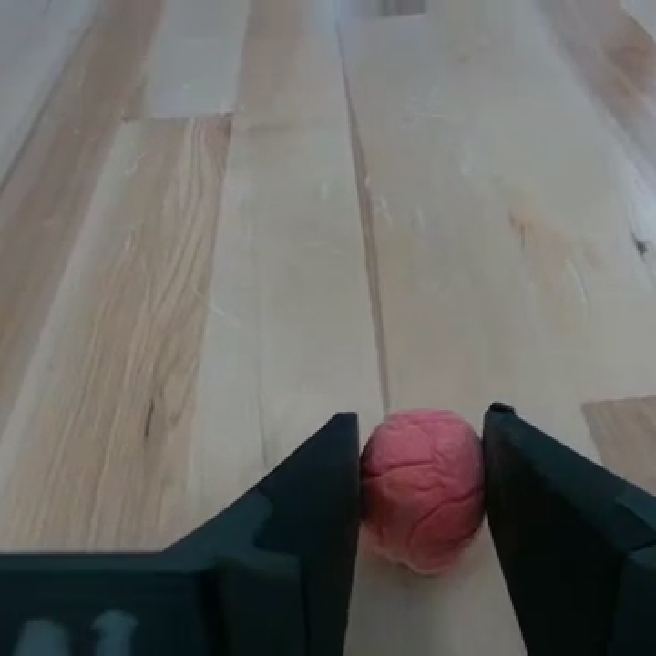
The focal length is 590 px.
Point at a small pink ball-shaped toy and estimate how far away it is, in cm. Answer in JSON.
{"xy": [423, 449], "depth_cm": 10.2}
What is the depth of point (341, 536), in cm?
7.7
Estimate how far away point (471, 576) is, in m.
0.110
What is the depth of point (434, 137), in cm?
20.9
